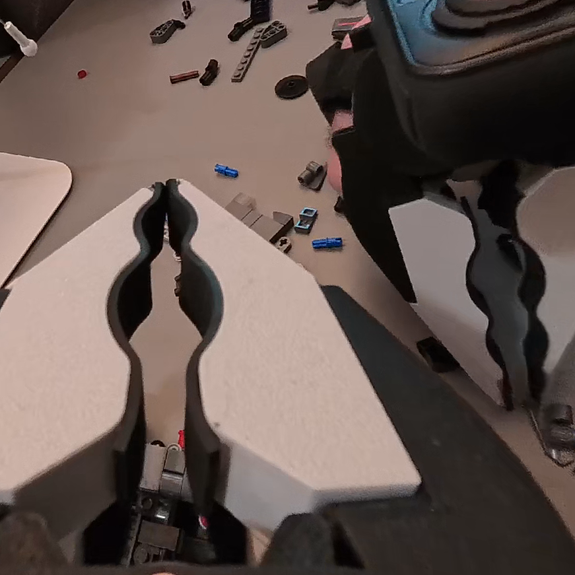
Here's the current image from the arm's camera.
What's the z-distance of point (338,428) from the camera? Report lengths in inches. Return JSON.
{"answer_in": 3.0}
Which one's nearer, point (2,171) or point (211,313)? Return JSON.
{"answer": "point (211,313)"}
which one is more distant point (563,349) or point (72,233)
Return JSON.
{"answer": "point (72,233)"}
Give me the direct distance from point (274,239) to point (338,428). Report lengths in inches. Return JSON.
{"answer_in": 9.4}
